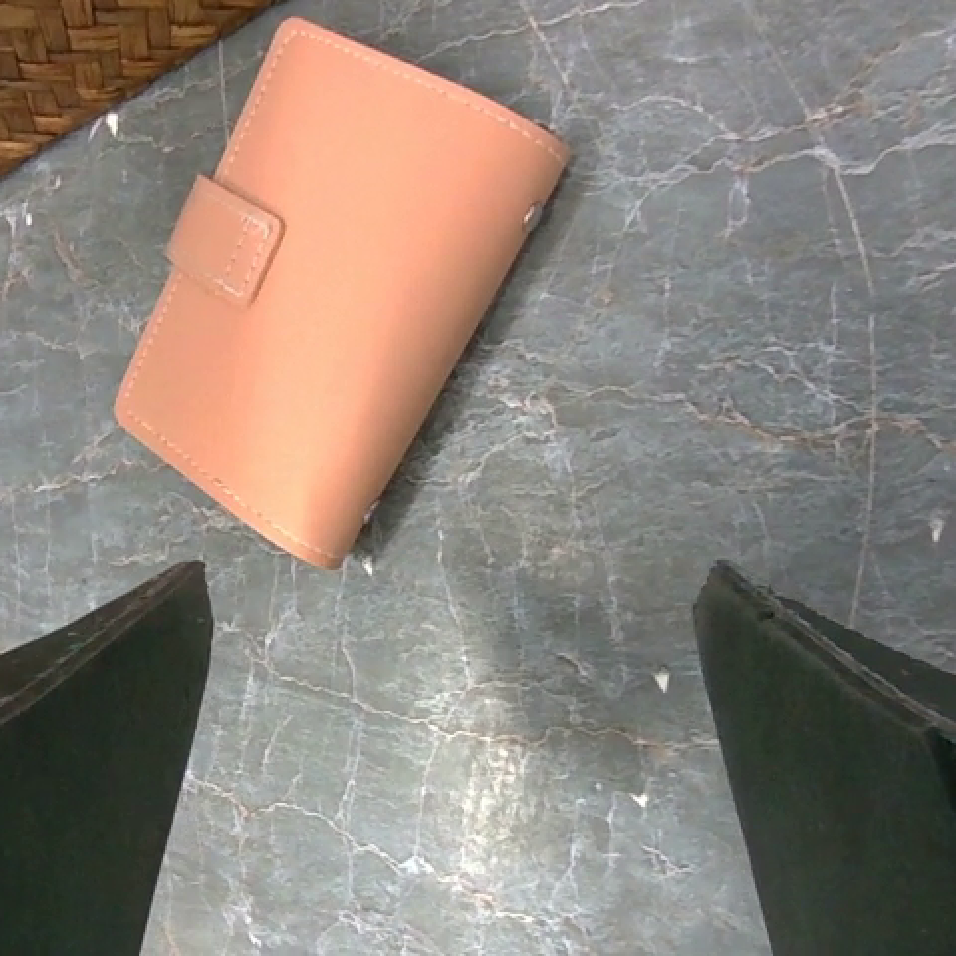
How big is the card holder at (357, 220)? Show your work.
Real size ≈ 10.4 cm
Opposite edges: (209, 493), (434, 75)
Size in pixels = √((434 − 209)² + (493 − 75)²) = 475 px
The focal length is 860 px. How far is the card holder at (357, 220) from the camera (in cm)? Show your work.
Distance = focal length × real size ÷ size in pixels = 860 × 10.4 ÷ 475 = 18.8 cm
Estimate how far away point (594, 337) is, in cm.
18.3
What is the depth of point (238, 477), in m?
0.197
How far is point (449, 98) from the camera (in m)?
0.177
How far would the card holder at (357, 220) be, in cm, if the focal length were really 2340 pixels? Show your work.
Distance = focal length × real size ÷ size in pixels = 2340 × 10.4 ÷ 475 = 51.2 cm
